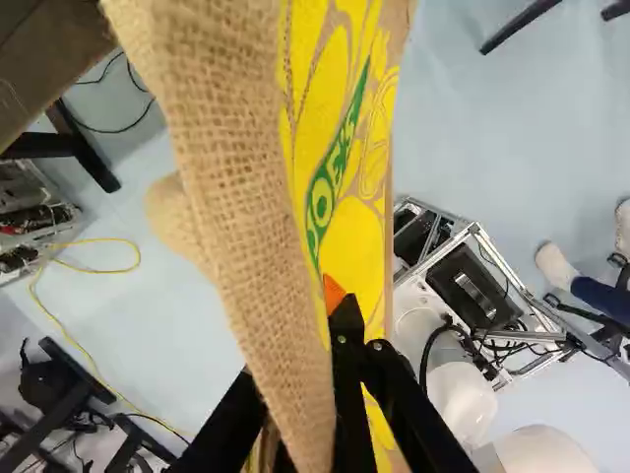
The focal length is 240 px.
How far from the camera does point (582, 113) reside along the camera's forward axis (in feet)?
2.88

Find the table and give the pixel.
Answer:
[54, 59]

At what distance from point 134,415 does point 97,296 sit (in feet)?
3.10

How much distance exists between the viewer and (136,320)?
1265 mm

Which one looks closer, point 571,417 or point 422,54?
point 422,54

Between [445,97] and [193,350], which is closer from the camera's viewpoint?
[445,97]

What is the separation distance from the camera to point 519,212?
40.35 inches

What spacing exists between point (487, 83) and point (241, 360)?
1.75 m

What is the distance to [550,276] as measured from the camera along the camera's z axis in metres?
1.04

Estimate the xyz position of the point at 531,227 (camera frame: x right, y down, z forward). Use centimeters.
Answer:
(93.4, -8.6, 104.5)

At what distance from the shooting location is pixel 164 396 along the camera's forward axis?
147.0 centimetres

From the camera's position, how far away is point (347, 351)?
0.399 feet

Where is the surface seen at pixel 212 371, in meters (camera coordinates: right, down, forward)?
(-0.666, 0.748, 1.389)

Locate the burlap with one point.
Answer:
[231, 168]

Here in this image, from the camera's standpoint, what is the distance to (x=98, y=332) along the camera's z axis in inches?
51.12

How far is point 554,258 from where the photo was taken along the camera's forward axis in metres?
1.02

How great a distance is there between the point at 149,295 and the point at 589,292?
1959 millimetres

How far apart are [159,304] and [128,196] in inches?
22.31

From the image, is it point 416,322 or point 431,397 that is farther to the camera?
point 416,322
